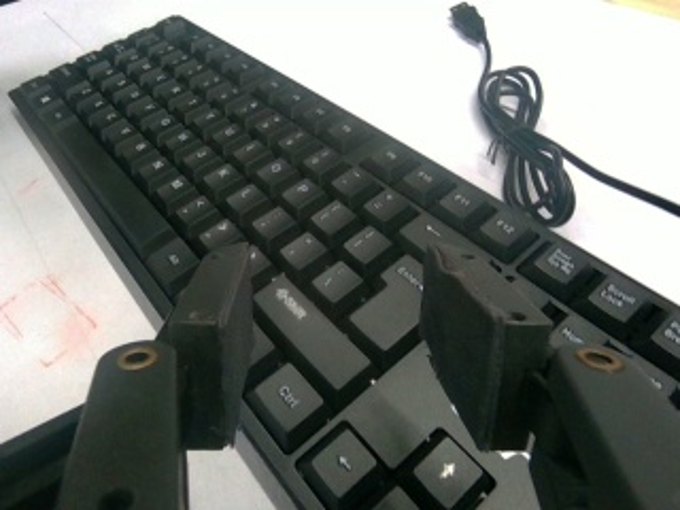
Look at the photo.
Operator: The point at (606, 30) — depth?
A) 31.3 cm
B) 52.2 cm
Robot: A
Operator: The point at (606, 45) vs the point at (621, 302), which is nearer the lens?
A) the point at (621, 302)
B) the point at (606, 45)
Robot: A
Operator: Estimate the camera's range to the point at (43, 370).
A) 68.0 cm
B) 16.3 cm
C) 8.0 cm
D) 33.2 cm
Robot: B
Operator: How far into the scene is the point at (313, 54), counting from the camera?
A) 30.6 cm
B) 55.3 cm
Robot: A
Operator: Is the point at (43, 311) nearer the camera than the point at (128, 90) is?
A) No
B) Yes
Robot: B
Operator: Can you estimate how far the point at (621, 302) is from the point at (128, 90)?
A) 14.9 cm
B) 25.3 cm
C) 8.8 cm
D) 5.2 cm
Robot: B
